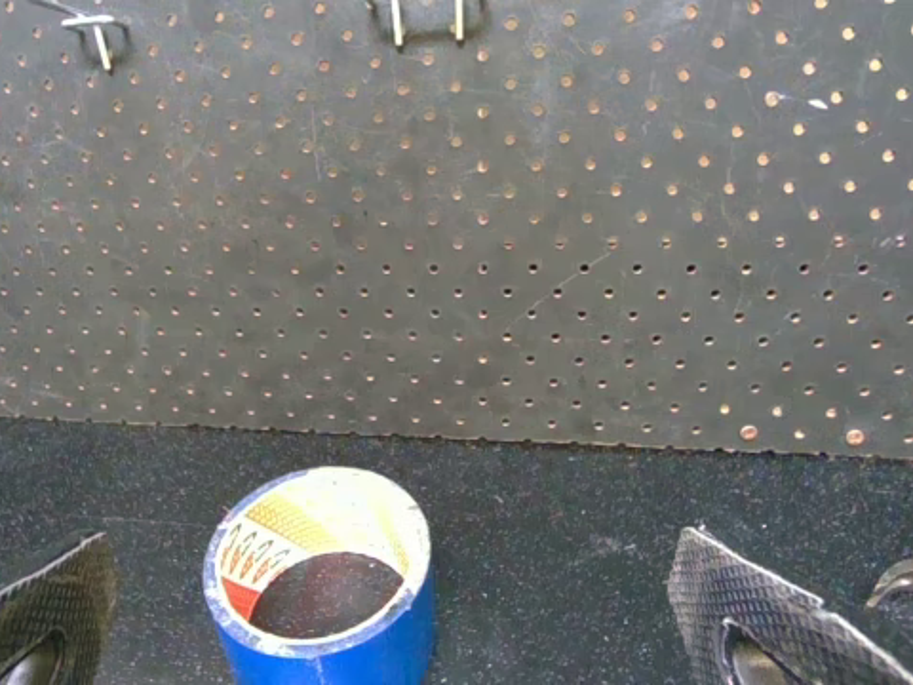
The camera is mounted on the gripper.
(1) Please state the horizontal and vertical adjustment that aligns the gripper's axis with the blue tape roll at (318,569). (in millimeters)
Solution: left 37 mm, down 151 mm
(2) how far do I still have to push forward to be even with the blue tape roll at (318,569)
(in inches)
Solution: 5.1 in
